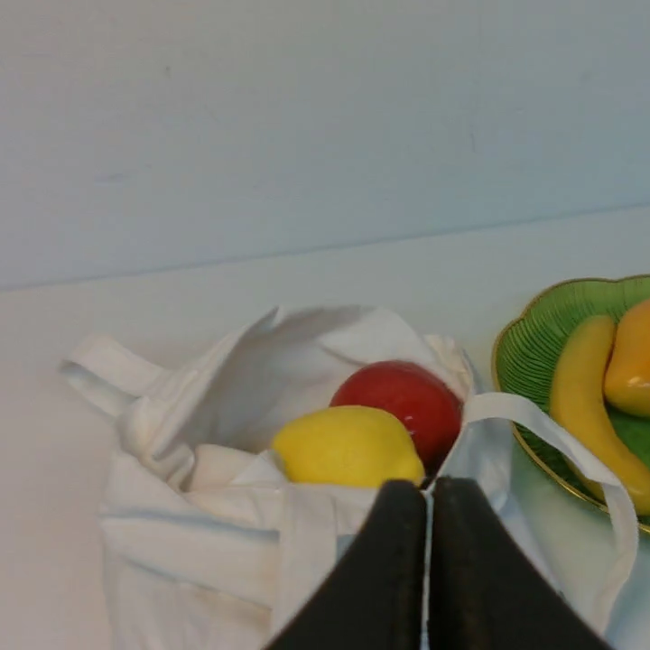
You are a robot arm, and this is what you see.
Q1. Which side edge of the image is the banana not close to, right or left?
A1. Left

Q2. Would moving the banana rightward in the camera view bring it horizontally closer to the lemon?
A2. No

